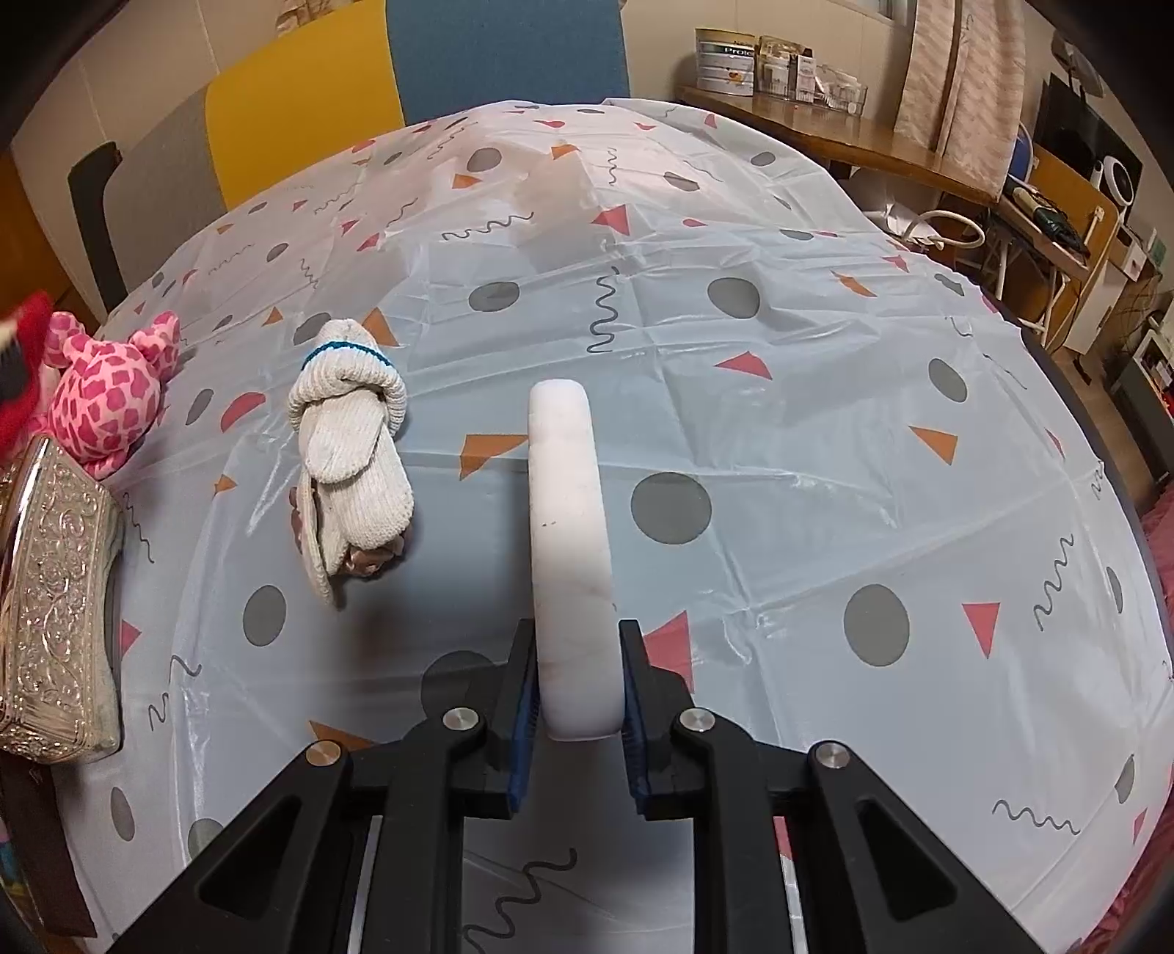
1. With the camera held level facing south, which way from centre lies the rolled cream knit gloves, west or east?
East
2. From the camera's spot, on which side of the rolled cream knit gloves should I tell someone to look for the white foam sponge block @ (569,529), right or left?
Right
